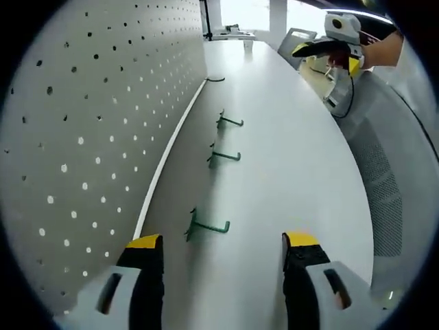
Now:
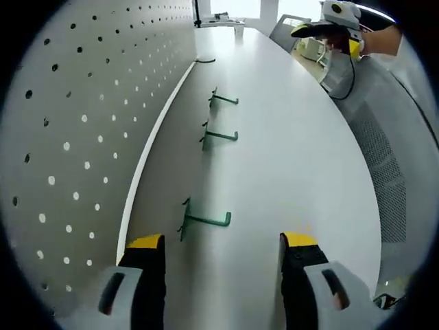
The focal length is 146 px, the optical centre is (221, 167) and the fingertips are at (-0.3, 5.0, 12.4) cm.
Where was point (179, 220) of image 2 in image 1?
[186, 225]
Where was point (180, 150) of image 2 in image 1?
[190, 168]
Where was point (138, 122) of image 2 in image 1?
[155, 141]
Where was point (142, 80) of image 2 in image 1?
[158, 102]
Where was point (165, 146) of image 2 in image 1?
[176, 164]
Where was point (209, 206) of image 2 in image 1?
[212, 215]
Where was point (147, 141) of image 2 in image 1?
[159, 161]
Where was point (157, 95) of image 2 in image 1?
[171, 116]
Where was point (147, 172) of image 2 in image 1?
[158, 190]
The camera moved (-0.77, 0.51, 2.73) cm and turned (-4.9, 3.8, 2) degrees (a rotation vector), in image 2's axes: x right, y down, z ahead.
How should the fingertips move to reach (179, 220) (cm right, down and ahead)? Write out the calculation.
Match in image 1: (186, 225)
Lens distortion: small
Corrected for the turn = (186, 225) rotated by (4.9, -3.8, -2) degrees = (179, 213)
Disparity in y = 213 − 220 = -7 px, too small to triangulate
Depth ≈ 13.2 cm
Right of the camera ≈ -4.1 cm
Down from the camera ≈ 5.1 cm
Offset = (right, down, depth) − fingertips = (-4.1, 5.1, 13.2) − (-0.3, 5.0, 12.4) = (-3.8, 0.1, 0.8) cm
Between the fingers? maybe
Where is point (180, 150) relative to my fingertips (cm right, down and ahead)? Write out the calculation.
Match in image 1: (190, 168)
Lens distortion: small
Corrected for the turn = (190, 168) rotated by (4.9, -3.8, -2) degrees = (179, 157)
Disparity in y = 157 − 150 = 7 px, too small to triangulate
Depth ≈ 17.4 cm
Right of the camera = (x − centre x) × depth ÷ focal length = (180 − 221) × 17.4 ÷ 146 = -4.9 cm
Down from the camera = (y − centre y) × depth ÷ focal length = (150 − 167) × 17.4 ÷ 146 = -2.0 cm
Offset = (right, down, depth) − fingertips = (-4.9, -2.0, 17.4) − (-0.3, 5.0, 12.4) = (-4.6, -7.0, 5.0) cm
Between the fingers? no
